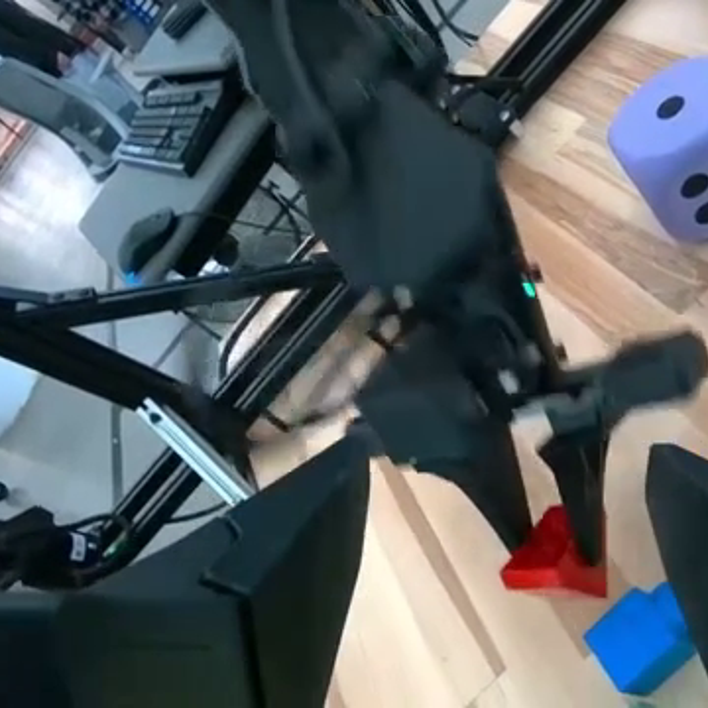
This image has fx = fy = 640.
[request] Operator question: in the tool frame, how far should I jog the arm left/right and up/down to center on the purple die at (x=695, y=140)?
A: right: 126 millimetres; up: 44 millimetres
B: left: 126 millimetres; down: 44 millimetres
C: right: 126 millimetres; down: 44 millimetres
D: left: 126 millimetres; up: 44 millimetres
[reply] A: right: 126 millimetres; up: 44 millimetres
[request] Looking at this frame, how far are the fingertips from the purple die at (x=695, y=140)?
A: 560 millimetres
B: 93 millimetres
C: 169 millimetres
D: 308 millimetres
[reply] D: 308 millimetres
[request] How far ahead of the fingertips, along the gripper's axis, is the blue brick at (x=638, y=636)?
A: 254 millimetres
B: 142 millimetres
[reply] B: 142 millimetres
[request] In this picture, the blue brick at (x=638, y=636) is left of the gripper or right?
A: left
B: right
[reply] B: right
